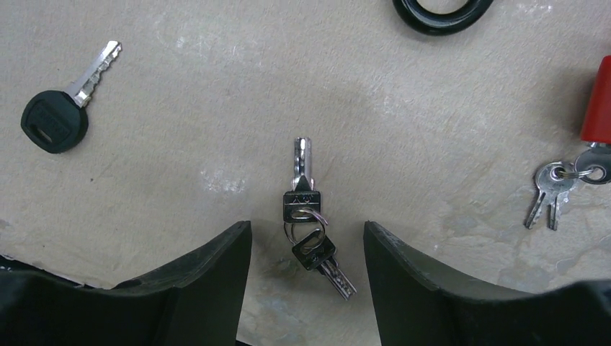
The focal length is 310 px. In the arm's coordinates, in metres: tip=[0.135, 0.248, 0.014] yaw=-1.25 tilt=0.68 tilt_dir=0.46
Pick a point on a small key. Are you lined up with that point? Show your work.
Small key: pixel (554, 187)
Where the gripper would land if it went straight down: (308, 228)
Gap right in the picture ≈ 0.111 m
Gap up in the picture ≈ 0.023 m
Picture right, in the arm's axes = (cos(yaw), sin(yaw)) = (cos(-1.25), sin(-1.25)) = (0.315, -0.949)
Picture up, in the arm's axes = (-sin(yaw), cos(yaw)) = (0.949, 0.315)
Move = gap right × picture right + gap up × picture up = 0.111 × (0.315, -0.949) + 0.023 × (0.949, 0.315) = (0.057, -0.098) m
Goal = tip + move = (0.135, 0.248) + (0.057, -0.098) = (0.192, 0.150) m
Distance to move = √(0.057² + (-0.098)²) = 0.113 m
Lined up (within 0.02 m)? 0.113 ≥ 0.02, so no
